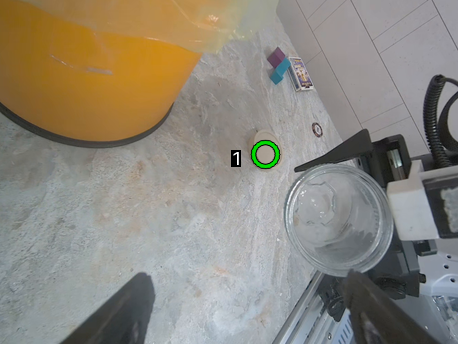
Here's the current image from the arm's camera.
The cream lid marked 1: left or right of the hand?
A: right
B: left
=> A
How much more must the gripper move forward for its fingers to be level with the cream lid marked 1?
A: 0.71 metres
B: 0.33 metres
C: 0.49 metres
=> B
